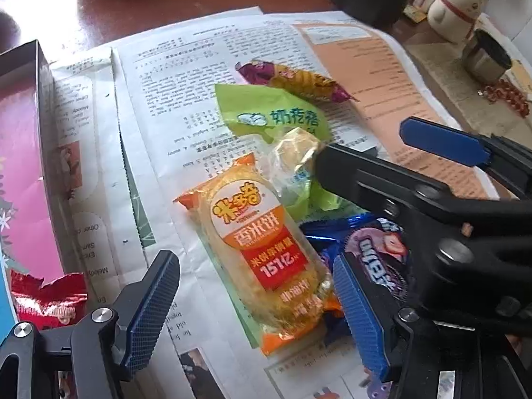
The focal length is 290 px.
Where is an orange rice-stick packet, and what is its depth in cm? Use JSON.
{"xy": [282, 280], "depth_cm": 13.2}
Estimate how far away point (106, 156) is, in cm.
16.7
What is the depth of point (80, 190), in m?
0.155
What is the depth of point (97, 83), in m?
0.190
